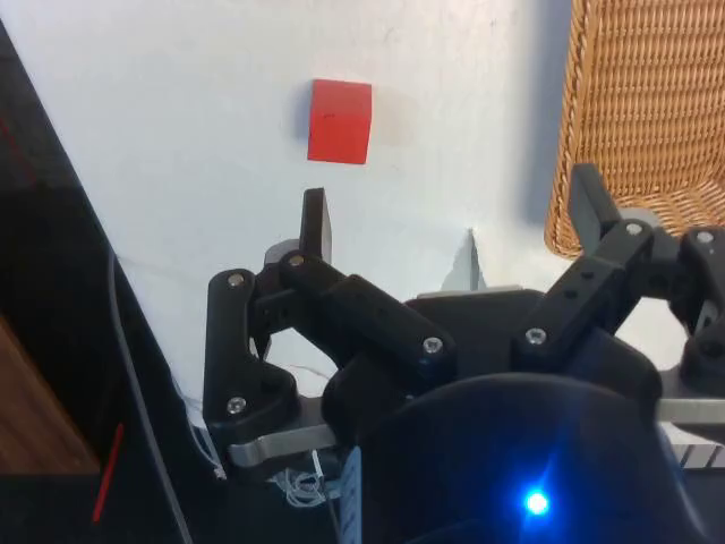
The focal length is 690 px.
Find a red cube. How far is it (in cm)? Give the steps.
Position in the image: (341, 110)
Endpoints: (336, 161), (343, 82)
Apparent size = √((343 − 336)² + (161 − 82)²) = 79 px
True size ≈ 6.6 cm
Depth = focal length × true size / apparent size = 690 × 6.6 / 79 = 57.6 cm
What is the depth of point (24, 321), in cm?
136.8
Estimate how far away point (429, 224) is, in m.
0.699
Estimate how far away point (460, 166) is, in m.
0.647
